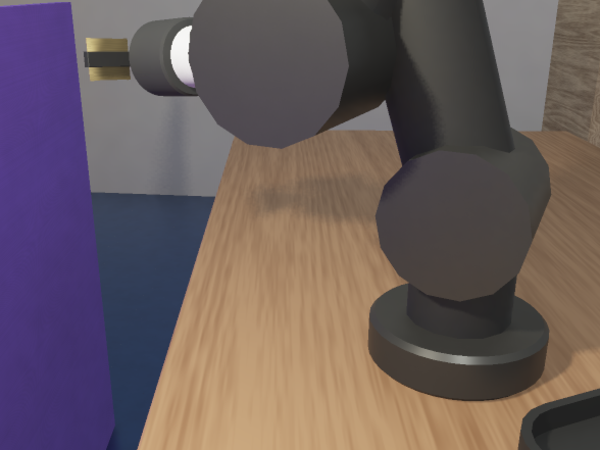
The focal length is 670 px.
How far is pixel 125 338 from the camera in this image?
1.936 meters

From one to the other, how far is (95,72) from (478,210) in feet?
0.968

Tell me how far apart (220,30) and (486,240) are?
20.6 centimetres

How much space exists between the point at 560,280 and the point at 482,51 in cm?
31.0

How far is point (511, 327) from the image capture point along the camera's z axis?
483 millimetres

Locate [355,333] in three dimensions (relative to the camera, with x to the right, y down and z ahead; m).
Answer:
(0.046, 0.089, 0.545)

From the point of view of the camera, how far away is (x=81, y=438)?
1291 mm

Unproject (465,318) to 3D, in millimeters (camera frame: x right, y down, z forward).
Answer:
(116, 65, 461)

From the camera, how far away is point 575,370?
49.2 centimetres

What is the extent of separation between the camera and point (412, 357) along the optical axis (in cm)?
45.6

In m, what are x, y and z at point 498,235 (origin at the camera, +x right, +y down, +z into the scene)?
(0.124, 0.006, 0.414)

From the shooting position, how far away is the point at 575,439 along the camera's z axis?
412mm

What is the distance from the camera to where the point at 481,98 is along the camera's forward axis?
0.424 m

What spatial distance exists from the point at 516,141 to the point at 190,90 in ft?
0.794

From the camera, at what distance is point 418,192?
0.428m

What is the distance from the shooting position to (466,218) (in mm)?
420
